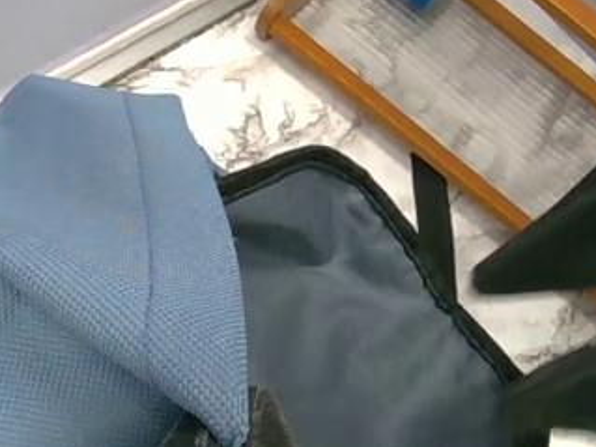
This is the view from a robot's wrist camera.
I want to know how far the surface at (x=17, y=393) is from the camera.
roughly 139 millimeters
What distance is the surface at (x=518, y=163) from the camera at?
roughly 675 millimeters
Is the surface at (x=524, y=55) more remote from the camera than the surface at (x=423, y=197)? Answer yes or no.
yes
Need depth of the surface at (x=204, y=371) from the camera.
roughly 120 millimeters
